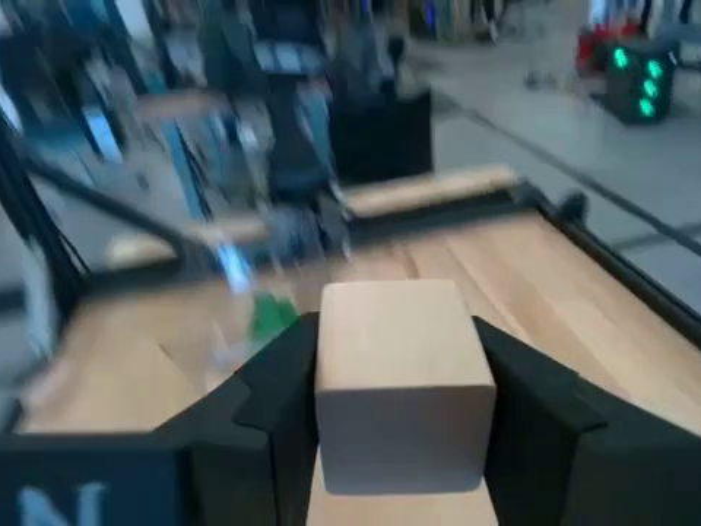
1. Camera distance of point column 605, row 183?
2619 mm
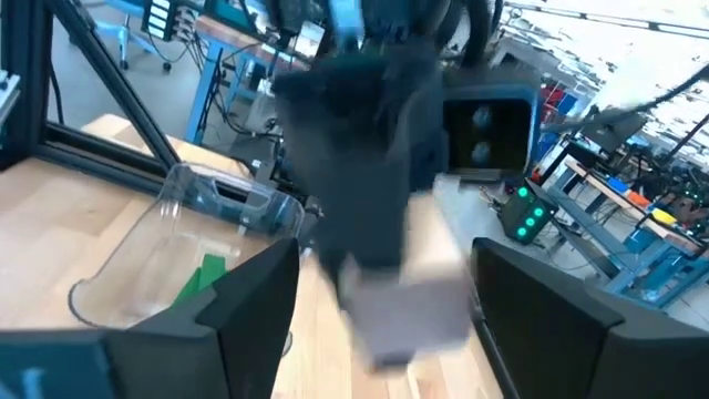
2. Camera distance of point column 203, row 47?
1615 mm
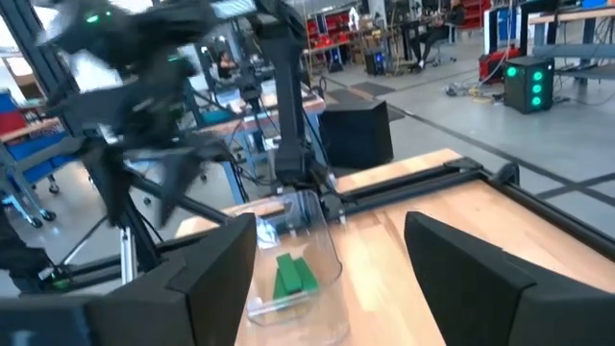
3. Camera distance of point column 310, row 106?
1808 mm
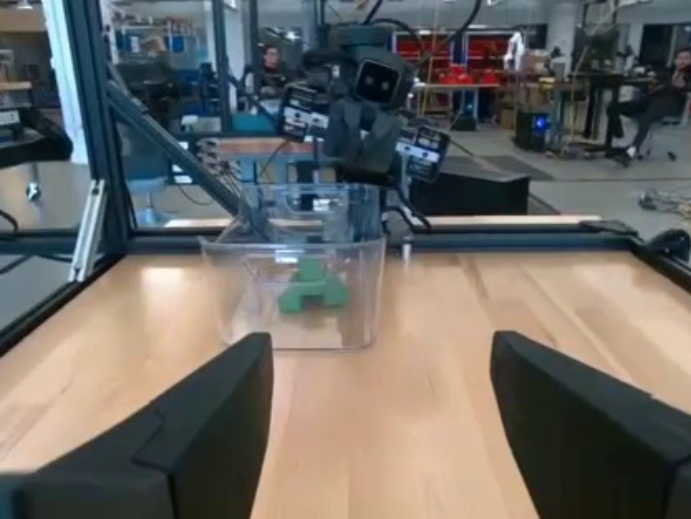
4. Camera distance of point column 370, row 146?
543 mm
